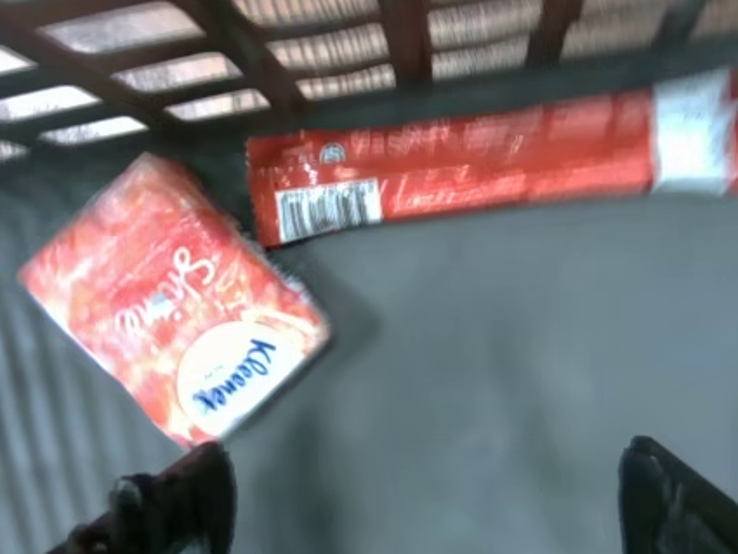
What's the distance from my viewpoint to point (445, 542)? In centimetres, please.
18.8
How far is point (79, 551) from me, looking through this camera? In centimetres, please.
6.7
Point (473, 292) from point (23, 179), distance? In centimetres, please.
14.5
